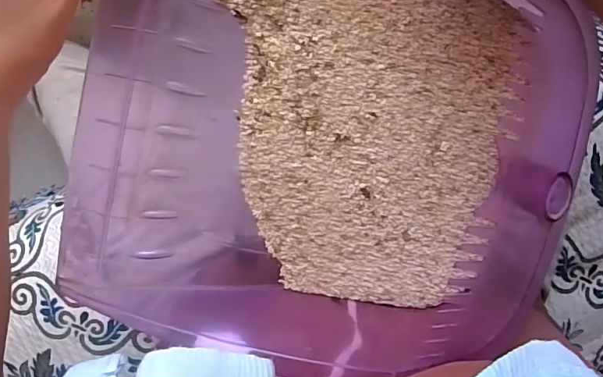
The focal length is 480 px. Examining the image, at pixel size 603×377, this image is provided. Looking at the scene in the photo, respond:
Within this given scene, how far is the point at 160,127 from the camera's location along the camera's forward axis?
0.803 ft

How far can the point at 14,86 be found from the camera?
17.2cm

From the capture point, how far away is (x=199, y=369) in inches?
7.29

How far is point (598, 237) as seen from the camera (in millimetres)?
488

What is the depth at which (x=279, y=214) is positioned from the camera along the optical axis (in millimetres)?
272

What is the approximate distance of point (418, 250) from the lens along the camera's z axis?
0.898 ft

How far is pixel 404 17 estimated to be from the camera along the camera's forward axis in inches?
9.32

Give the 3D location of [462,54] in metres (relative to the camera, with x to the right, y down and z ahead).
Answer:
(0.089, -0.070, 0.241)

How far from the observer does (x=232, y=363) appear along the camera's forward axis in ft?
0.623

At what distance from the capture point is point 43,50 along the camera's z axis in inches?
6.82
